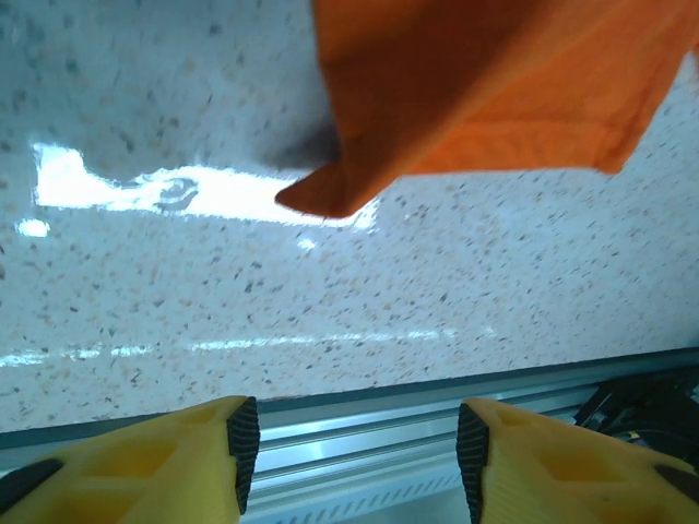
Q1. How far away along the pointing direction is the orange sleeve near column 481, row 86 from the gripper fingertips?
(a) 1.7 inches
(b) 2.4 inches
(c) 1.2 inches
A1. (b)

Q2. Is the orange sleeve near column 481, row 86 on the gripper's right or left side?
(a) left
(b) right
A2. (b)

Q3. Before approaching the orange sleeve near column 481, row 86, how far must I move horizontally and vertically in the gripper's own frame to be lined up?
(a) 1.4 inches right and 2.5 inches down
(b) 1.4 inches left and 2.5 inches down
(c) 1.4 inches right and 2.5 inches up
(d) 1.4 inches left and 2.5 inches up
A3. (c)

